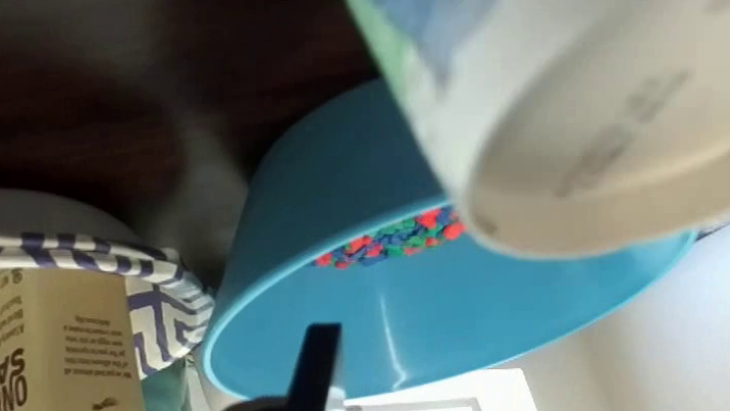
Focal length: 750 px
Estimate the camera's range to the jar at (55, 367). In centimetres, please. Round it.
24 centimetres

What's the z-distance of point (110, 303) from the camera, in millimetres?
264 millimetres

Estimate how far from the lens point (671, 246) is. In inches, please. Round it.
10 inches

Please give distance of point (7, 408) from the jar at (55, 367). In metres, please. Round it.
0.02 metres

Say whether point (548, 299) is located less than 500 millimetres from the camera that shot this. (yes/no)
Yes

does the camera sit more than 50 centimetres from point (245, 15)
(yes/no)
No

